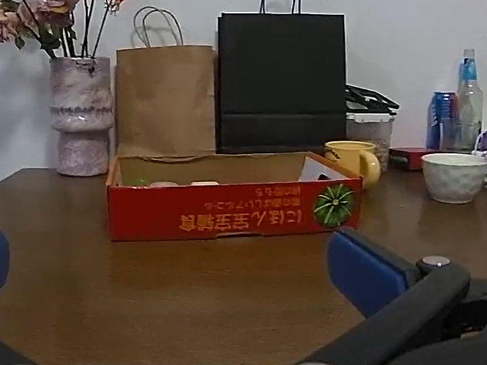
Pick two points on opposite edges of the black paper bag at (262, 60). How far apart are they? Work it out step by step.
Physical size: about 25.7 cm
Endpoints: (218, 60), (345, 60)
Size in the image = 345 - 218 = 127 px
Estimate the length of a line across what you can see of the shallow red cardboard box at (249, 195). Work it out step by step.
Physical size: about 32.7 cm
Endpoints: (106, 199), (361, 192)
Size in the image = sqrt((361 - 106)^2 + (199 - 192)^2) = 255 px
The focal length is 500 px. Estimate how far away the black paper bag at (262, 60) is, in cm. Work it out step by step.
Distance = focal length * physical size / size in the image = 500 * 25.7 / 127 = 101.2 cm
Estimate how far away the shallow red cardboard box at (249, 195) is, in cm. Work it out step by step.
Distance = focal length * physical size / size in the image = 500 * 32.7 / 255 = 64.1 cm
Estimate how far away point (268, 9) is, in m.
1.070
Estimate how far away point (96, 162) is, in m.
1.017
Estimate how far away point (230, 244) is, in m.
0.590
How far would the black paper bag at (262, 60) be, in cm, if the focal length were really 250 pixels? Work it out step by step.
Distance = focal length * physical size / size in the image = 250 * 25.7 / 127 = 50.6 cm
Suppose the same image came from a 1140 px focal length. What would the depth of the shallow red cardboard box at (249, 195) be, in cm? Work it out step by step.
Distance = focal length * physical size / size in the image = 1140 * 32.7 / 255 = 146.2 cm
